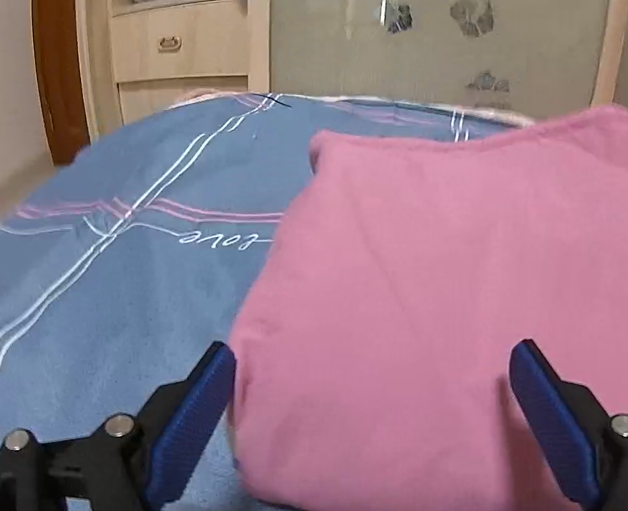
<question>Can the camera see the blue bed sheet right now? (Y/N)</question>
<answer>Y</answer>
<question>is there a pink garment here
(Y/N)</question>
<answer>Y</answer>
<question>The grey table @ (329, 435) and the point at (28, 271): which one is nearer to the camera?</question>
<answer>I don't see a grey table.</answer>
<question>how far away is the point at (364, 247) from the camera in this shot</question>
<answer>Approximately 17.4cm.</answer>
